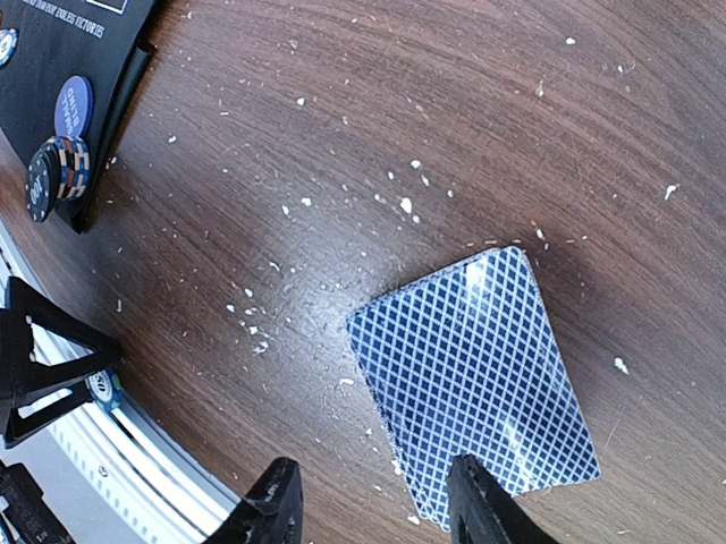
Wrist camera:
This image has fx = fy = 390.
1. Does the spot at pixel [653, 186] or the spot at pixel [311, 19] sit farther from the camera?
the spot at pixel [311, 19]
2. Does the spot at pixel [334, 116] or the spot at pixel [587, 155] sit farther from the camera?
the spot at pixel [334, 116]
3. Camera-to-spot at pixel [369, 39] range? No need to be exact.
13 cm
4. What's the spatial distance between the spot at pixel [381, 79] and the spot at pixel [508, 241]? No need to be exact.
8 cm
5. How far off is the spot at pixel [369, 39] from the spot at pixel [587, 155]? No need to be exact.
9 cm
